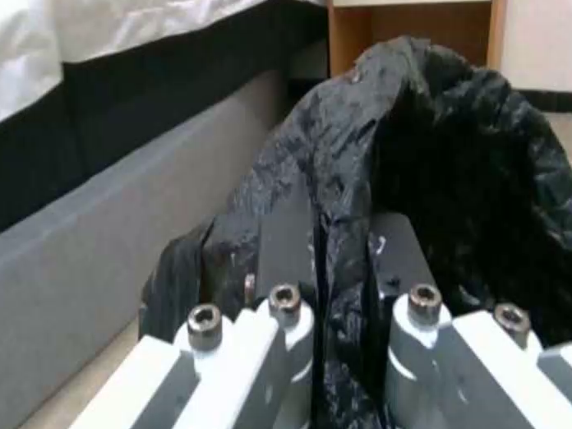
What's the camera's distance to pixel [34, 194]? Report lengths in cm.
51.4
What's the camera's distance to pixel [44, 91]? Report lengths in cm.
45.7
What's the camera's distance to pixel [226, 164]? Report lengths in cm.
88.5
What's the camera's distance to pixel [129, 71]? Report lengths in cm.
62.1
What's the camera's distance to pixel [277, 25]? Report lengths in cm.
98.5
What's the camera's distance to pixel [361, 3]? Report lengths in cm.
101.5
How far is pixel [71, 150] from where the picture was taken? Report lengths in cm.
55.4
